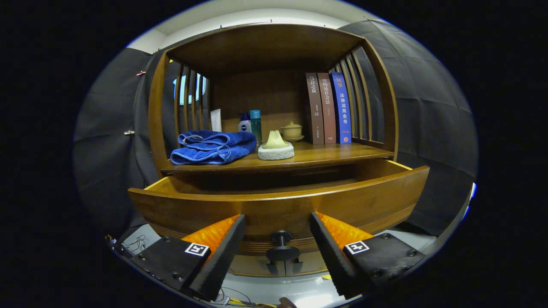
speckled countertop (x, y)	speckled countertop not found
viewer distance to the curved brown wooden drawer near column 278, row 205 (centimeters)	14
